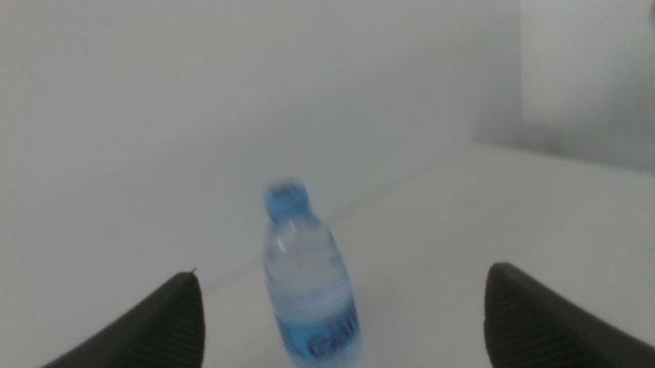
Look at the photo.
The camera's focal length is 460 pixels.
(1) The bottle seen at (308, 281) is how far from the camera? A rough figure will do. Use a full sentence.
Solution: The bottle seen at (308, 281) lies at roughly 0.34m from the camera.
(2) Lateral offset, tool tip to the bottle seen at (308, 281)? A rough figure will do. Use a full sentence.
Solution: To be in line with the bottle seen at (308, 281), the fingertips should slide 0.02m left.
